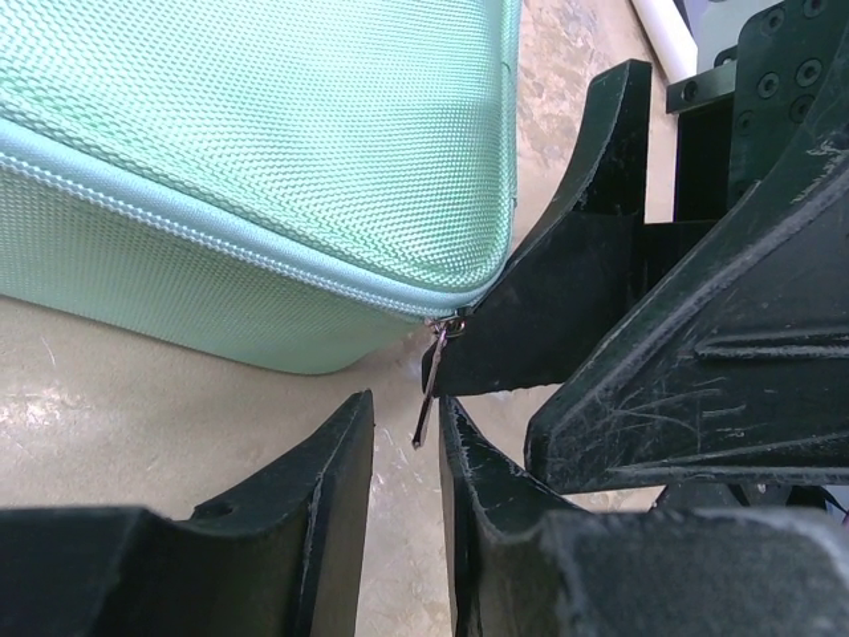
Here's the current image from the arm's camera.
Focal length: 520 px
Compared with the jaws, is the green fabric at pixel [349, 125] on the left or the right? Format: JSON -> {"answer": "left"}
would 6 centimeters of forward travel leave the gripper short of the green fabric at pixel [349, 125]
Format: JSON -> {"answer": false}
